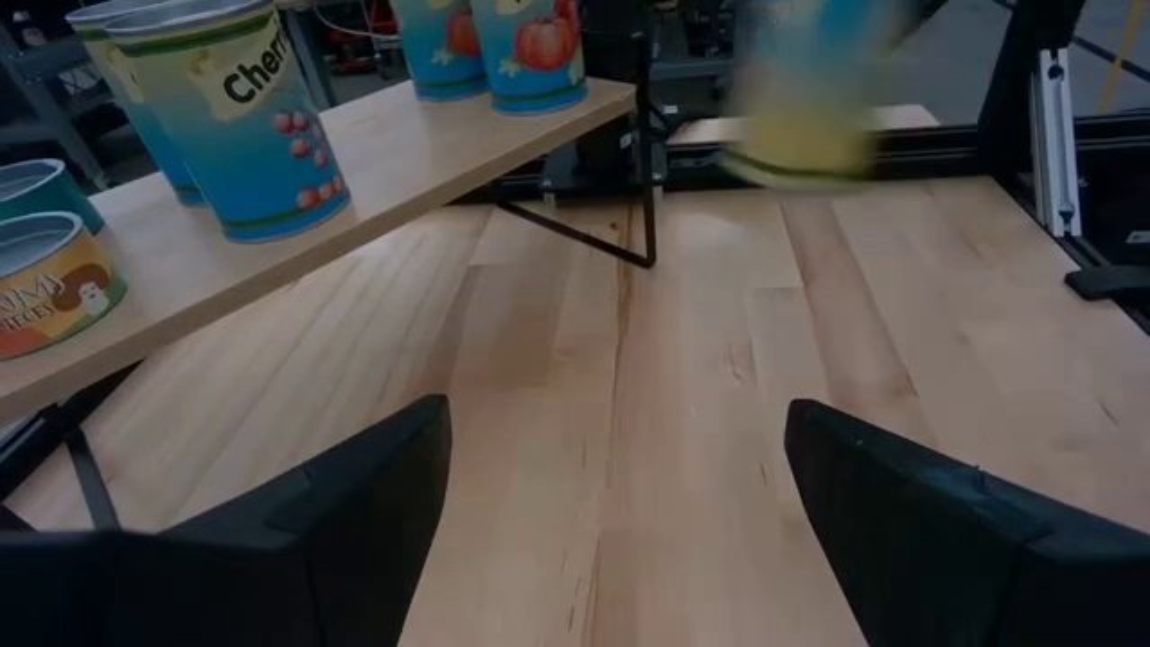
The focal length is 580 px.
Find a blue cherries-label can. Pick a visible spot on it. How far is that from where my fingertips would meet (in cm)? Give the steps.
Where the fingertips would meet: at (633, 431), depth ≈ 11.0 cm
Blue cherries-label can: at (209, 53), depth ≈ 23.8 cm
Forward = object depth - fingertip depth = 23.8 - 11.0 = 12.8 cm
Right of the fingertips ≈ -16.3 cm
Down from the fingertips ≈ -13.4 cm
Total distance = sqrt(forward^2 + right^2 + down^2) = sqrt(12.8^2 + (-16.3)^2 + (-13.4)^2) = 24.7 cm
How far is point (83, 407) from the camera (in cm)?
42.0
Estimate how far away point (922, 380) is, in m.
0.356
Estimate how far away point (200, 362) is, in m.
0.461
